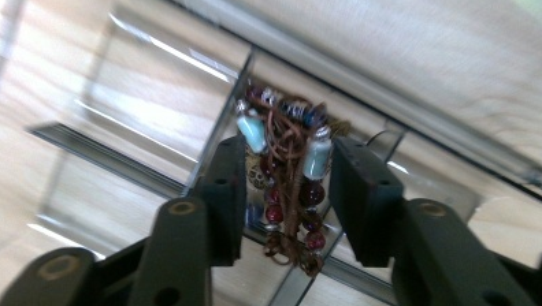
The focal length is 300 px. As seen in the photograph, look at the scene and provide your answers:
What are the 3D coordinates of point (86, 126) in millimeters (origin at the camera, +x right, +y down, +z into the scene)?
(-82, -12, 129)

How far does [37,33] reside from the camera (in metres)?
0.121

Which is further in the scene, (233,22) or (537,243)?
(537,243)

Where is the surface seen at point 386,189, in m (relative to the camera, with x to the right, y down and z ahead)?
(0.028, 0.009, 0.073)

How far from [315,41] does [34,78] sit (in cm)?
12.1

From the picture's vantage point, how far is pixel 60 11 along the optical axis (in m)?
0.119

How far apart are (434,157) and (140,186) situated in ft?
0.436

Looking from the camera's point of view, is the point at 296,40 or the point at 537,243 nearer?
the point at 296,40

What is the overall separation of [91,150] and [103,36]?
0.164 feet

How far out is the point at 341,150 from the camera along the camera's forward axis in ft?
0.298

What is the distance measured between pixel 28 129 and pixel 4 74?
0.024 m

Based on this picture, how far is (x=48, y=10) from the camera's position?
0.390 feet

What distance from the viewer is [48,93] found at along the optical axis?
126mm

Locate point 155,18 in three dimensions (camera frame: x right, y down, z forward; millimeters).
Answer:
(-47, -55, 119)

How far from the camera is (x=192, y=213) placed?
0.221 ft

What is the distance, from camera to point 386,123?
0.424 feet

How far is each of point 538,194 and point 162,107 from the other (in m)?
0.173

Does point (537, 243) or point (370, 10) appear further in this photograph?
point (537, 243)

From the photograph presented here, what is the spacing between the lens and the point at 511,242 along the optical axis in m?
0.142

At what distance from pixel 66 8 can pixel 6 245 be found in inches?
4.56

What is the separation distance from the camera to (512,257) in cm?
14.4
